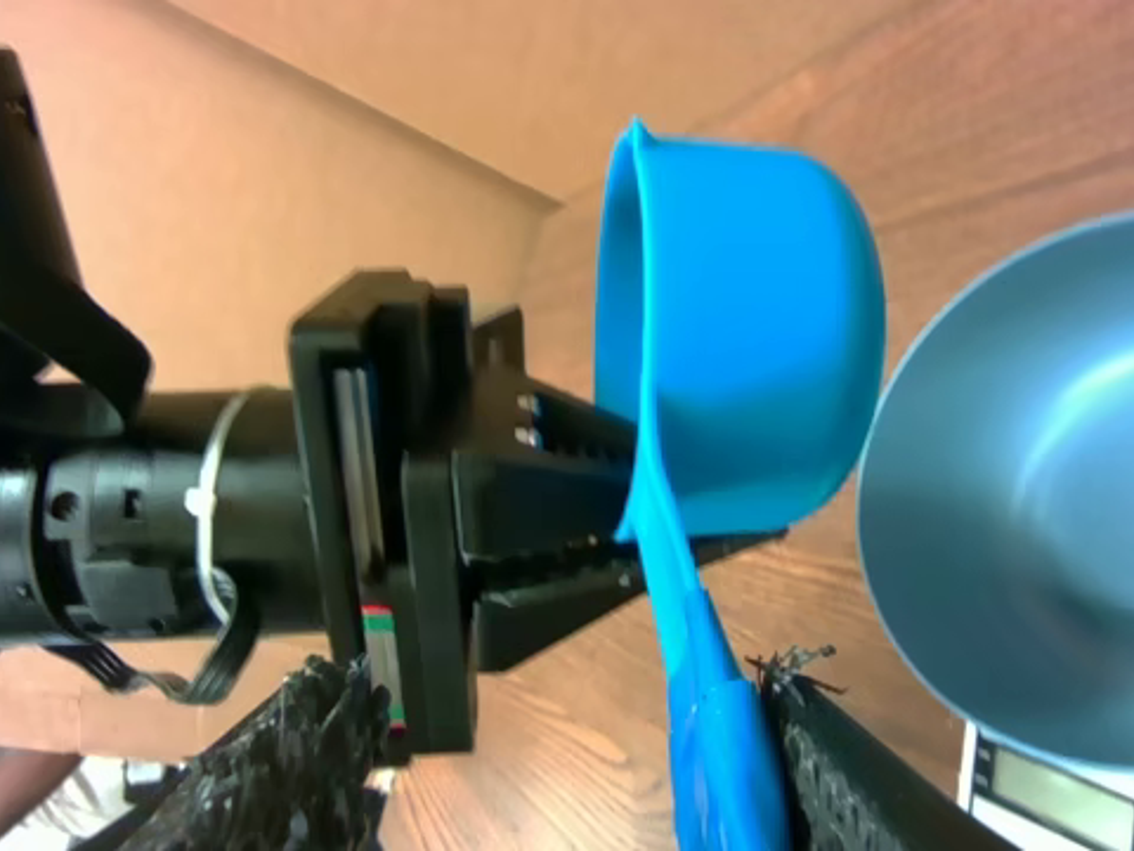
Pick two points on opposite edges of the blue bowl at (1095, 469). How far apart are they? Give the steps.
Physical size ≈ 16.4 cm
Edge pixels: (1093, 223), (1093, 764)
Size in the image = 764 - 223 = 541 px
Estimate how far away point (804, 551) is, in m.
0.45
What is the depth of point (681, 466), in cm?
13.2
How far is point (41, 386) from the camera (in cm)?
15.5
